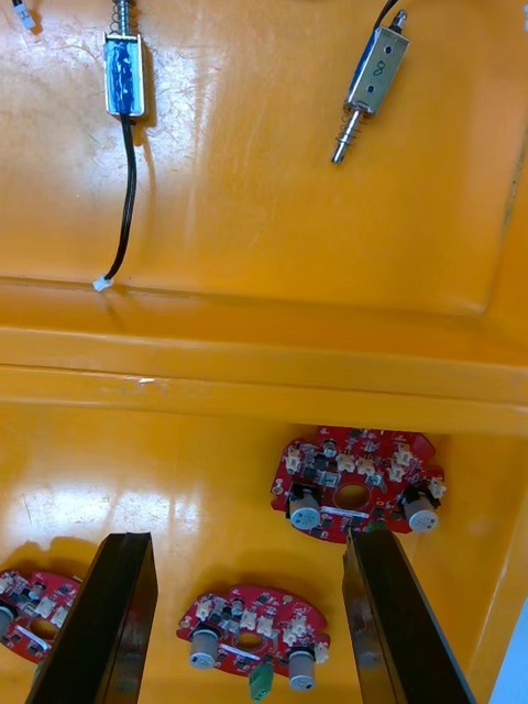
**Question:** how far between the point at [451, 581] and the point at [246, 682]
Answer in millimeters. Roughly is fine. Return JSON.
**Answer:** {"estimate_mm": 166}

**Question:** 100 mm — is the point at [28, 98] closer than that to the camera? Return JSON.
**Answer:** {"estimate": false}

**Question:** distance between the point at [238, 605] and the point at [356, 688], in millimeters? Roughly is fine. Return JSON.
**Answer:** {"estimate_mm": 124}

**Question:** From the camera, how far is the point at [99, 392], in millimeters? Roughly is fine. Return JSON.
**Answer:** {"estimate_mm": 160}

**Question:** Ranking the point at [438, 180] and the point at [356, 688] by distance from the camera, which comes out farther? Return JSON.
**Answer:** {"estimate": "point at [356, 688]"}

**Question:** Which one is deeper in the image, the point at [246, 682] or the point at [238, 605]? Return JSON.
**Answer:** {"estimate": "point at [246, 682]"}

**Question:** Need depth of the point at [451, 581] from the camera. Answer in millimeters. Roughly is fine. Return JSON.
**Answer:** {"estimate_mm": 226}

